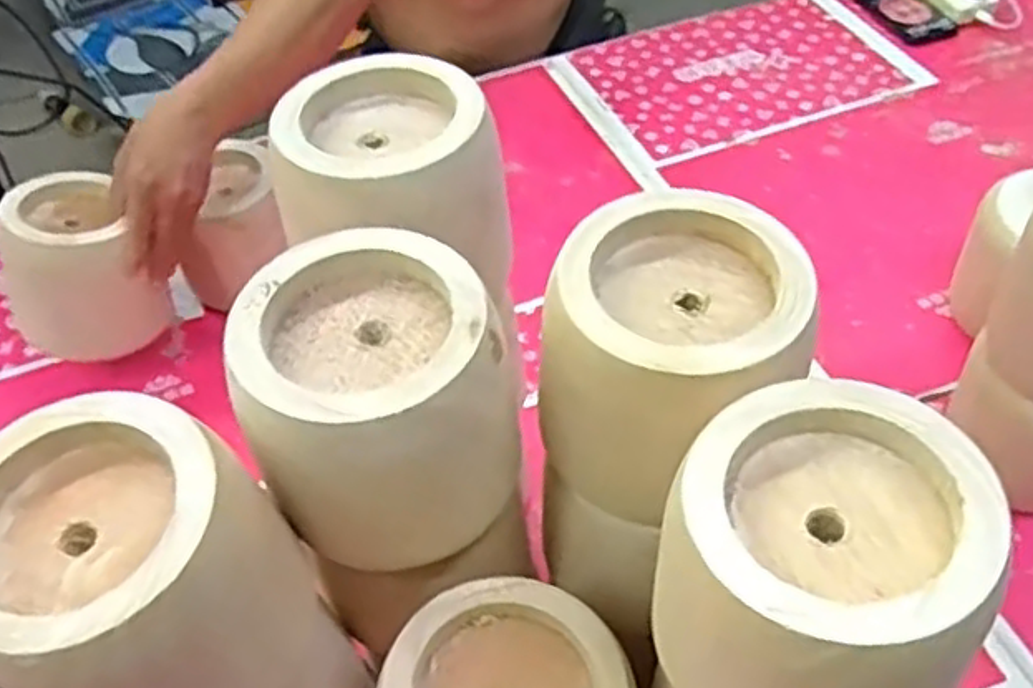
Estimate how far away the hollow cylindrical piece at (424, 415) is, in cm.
47.2
